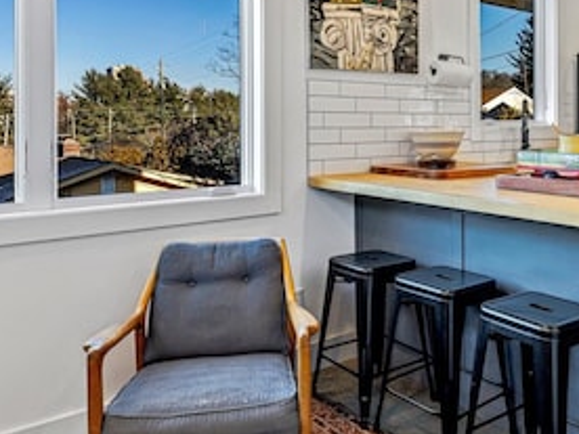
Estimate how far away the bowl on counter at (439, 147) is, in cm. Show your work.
Endpoints: (409, 139), (463, 139)
Physical size ≈ 29.2 cm
Apparent size = 463 − 409 = 54 px
Focal length ≈ 600 px
Depth = focal length × physical size / apparent size = 600 × 29.2 / 54 = 324.4 cm
